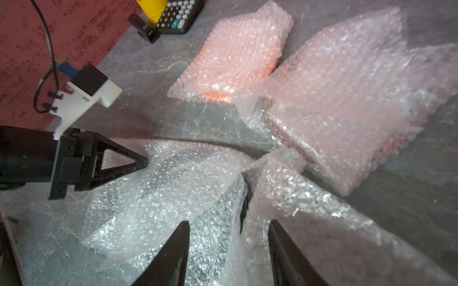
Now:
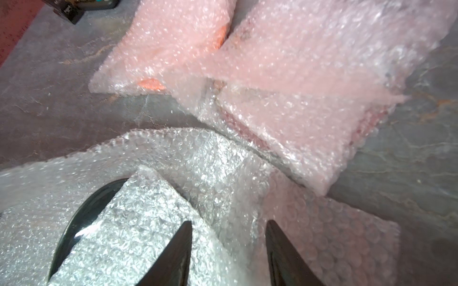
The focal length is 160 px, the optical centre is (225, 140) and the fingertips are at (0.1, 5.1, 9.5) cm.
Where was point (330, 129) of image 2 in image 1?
[357, 145]
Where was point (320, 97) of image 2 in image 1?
[350, 121]
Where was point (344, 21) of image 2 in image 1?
[376, 65]
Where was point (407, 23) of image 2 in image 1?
[430, 72]
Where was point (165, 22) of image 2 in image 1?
[229, 51]
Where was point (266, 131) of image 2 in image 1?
[305, 140]
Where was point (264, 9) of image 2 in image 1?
[310, 49]
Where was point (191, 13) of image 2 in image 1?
[250, 46]
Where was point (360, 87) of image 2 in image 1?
[385, 117]
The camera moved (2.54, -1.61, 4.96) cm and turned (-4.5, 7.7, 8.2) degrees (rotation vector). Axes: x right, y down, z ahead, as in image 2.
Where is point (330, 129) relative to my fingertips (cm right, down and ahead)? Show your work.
In image 1: (357, 145)
Lens distortion: small
Without the rotation = (357, 145) rotated by (4.5, -7.7, -8.2) degrees = (323, 117)
Disparity in y = 117 - 129 = -12 px
Pixels from centre = 117 - 140 = -23 px
Depth = (focal length × move down - pixels from centre × move ahead) / disparity = (160 × (-1.61) - (-23) × 4.96) / (-12) = (-257.6 - (-114.08)) / (-12) = -143.52 / (-12) = 12.0 cm
Right of the camera = (x - centre x) × depth / focal length = (330 - 225) × 12.0 / 160 = 7.9 cm
Down from the camera = (y - centre y) × depth / focal length = (129 - 140) × 12.0 / 160 = -0.8 cm
From the fingertips = (right, down, depth) - fingertips = (7.9, -0.8, 12.0) - (0.1, 5.1, 9.5) = (7.8, -5.9, 2.5) cm
Between the fingers? no
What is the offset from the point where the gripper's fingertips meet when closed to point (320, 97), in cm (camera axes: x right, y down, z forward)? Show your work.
In image 1: (350, 121)
Lens distortion: small
Without the rotation = (350, 121) rotated by (4.5, -7.7, -8.2) degrees = (316, 95)
Disparity in x = 316 - 320 = -4 px, too small to triangulate
Estimated depth ≈ 12.5 cm
Right of the camera ≈ 7.3 cm
Down from the camera ≈ -3.1 cm
From the fingertips = (right, down, depth) - fingertips = (7.3, -3.1, 12.5) - (0.1, 5.1, 9.5) = (7.2, -8.2, 3.0) cm
Between the fingers? no
